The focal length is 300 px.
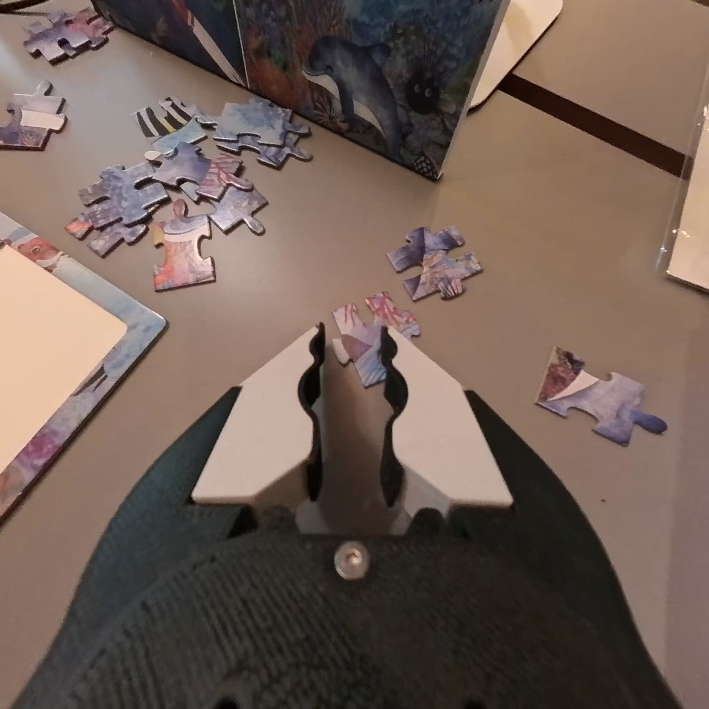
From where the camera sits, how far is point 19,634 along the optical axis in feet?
0.411

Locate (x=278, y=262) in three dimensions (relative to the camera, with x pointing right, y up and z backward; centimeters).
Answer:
(-4.5, 5.4, -17.6)

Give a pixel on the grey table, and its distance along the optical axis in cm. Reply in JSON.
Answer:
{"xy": [345, 237], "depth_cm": 18.0}

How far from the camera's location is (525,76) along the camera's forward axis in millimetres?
217

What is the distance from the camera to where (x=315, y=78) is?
0.182m

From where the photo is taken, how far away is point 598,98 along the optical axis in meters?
0.210

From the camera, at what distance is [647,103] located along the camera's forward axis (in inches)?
8.22

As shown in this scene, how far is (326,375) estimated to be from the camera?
0.157m

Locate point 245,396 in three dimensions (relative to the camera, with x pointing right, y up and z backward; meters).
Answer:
(-0.033, -0.013, -0.090)

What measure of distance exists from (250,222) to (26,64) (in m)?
0.228

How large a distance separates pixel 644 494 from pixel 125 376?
0.867ft

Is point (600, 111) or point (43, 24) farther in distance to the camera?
point (43, 24)

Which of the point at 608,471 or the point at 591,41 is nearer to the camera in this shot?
the point at 608,471

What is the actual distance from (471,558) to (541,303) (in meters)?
0.159

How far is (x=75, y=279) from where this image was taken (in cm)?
17.1

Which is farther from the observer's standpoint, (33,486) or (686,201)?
(686,201)

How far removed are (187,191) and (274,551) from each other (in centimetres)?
21.5

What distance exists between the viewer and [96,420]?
0.150 meters
